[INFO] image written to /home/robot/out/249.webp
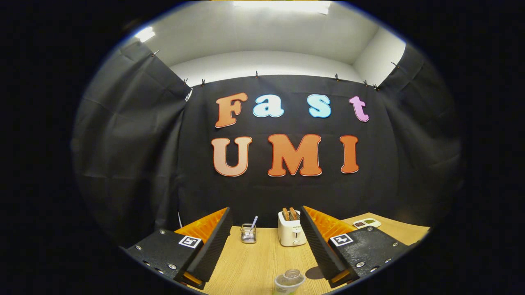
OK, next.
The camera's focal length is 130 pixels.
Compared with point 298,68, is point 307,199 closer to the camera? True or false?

true

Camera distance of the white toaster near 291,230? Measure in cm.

42.5 centimeters

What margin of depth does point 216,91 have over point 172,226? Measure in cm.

38.3 centimeters

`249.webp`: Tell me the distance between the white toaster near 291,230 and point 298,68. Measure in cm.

227.7 centimeters

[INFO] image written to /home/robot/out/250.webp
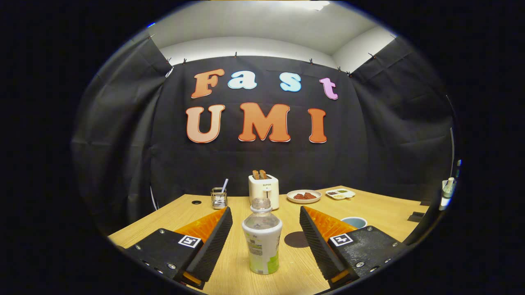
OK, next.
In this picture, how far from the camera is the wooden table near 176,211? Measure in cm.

39.5 centimeters

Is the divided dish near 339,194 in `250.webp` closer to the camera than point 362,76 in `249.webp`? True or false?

true

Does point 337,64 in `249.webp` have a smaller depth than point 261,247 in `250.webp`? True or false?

false

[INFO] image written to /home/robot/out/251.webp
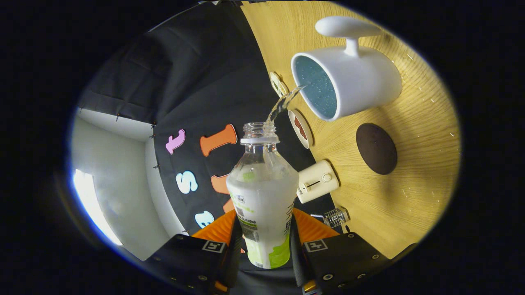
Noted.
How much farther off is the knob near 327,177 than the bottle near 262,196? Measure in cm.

28.9 centimeters

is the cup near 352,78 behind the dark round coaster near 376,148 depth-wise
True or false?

false

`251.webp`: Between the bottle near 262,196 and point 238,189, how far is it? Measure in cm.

1.7 centimeters

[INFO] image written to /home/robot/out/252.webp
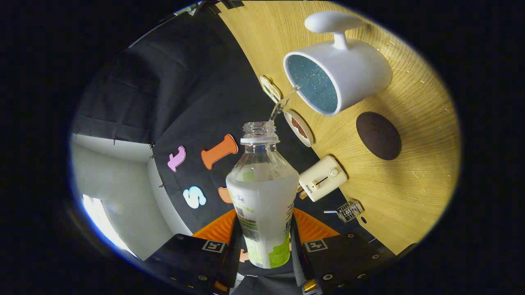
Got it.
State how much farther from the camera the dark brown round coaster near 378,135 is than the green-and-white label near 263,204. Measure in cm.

5.8 centimeters

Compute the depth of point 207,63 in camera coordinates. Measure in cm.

67.2 centimeters

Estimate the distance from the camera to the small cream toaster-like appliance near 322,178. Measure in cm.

38.8 centimeters

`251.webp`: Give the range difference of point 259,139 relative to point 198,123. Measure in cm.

-77.2 centimeters

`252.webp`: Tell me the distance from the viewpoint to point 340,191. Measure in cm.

62.1 centimeters

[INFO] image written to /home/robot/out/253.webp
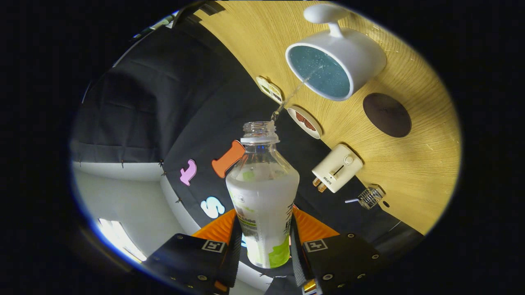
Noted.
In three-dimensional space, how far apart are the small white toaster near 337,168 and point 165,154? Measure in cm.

152.4 centimeters

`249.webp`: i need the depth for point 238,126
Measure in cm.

83.5 centimeters

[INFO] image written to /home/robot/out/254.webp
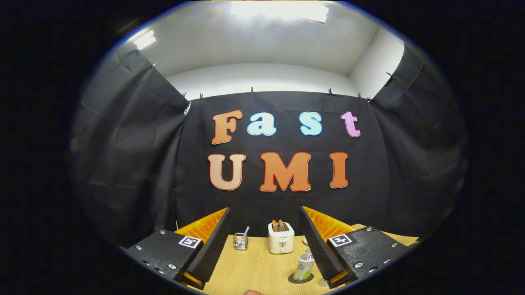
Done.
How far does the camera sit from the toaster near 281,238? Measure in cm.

45.6 centimeters

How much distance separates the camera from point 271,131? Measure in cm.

90.8 centimeters

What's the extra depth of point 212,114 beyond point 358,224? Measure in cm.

33.8 centimeters

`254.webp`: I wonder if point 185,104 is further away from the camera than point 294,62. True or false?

false

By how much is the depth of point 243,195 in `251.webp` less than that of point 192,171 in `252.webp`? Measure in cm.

76.1 centimeters

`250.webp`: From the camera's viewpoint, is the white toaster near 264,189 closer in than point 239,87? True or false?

true

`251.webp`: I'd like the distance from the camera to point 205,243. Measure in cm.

6.4 centimeters

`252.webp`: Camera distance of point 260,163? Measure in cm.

9.6 centimeters

